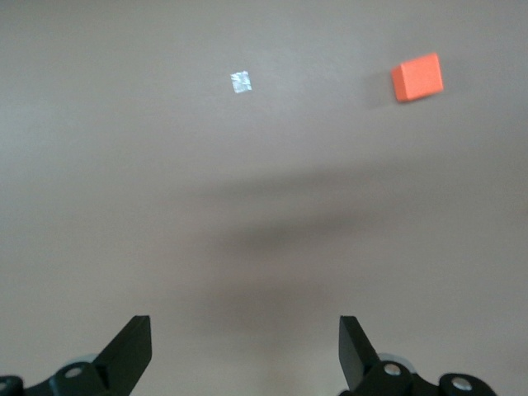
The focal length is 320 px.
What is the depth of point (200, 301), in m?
0.599
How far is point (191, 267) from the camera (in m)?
0.582
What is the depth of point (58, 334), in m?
0.638
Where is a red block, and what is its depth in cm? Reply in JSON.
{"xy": [417, 78], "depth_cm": 43.8}
